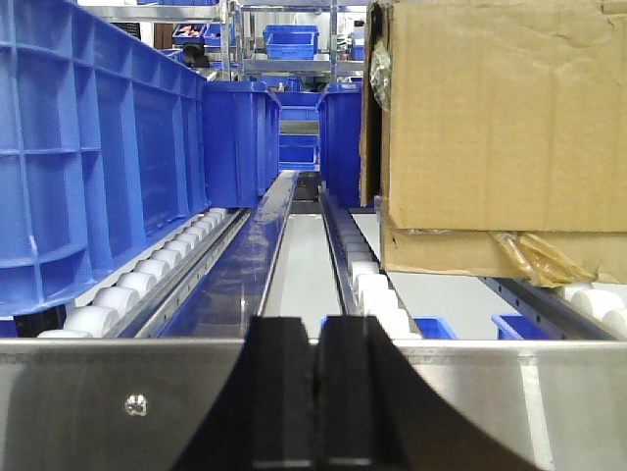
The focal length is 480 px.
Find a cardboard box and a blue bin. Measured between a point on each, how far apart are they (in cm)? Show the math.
Cardboard box: at (502, 134), depth ≈ 32.8 cm
Blue bin: at (240, 110), depth ≈ 64.7 cm
Difference across the image ≈ 24.4 cm
Depth difference = 64.7 - 32.8 = 31.9 cm
Distance = sqrt(difference across the image^2 + depth difference^2) = sqrt(24.4^2 + 31.9^2) = 40.2 cm
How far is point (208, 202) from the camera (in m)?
0.644
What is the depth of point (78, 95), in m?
0.283
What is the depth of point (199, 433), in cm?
7.5
